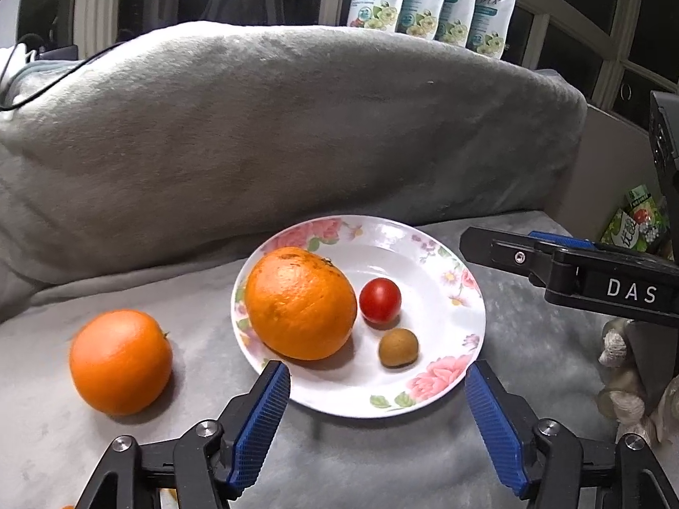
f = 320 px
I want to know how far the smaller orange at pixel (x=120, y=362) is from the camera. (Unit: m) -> Around 0.126 m.
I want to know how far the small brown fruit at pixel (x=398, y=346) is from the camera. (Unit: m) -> Around 0.198 m.
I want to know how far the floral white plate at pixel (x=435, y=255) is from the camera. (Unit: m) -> Around 0.260 m.
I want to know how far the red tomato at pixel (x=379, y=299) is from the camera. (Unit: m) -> Around 0.214 m.
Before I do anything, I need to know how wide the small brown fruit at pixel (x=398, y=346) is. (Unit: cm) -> Around 2.6 cm.
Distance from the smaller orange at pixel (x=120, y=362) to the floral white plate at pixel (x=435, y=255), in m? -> Around 0.242 m.
